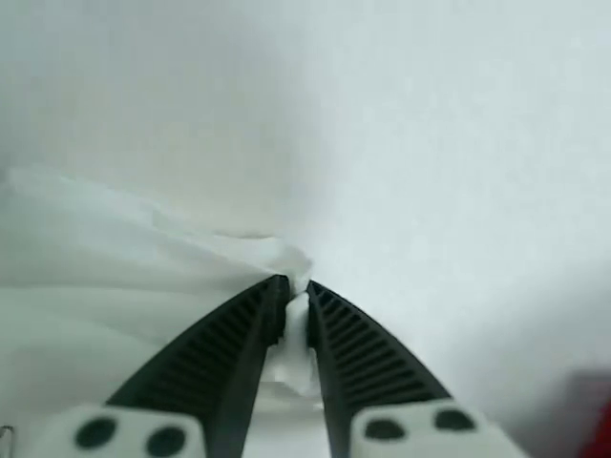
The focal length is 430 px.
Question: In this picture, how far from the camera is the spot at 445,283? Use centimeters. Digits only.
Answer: 14.2

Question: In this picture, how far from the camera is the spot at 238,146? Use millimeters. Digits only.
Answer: 127

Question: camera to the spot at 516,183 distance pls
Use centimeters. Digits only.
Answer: 13.1

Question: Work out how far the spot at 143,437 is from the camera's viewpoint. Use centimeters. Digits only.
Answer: 7.0

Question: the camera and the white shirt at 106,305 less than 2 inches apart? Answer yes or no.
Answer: no

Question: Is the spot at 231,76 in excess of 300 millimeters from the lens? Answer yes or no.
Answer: no

